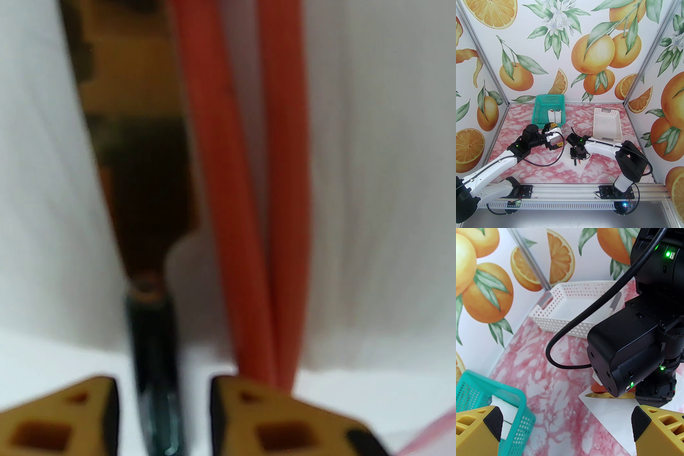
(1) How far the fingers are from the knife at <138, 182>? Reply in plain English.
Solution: Close to 5.1 centimeters.
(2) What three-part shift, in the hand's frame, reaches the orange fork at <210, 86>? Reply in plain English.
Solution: 0.5 centimeters to the right, 6.7 centimeters up and 1.2 centimeters forward, gripper frame.
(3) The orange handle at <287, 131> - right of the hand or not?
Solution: yes
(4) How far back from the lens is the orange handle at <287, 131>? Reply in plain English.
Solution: It's 7.2 centimeters away.
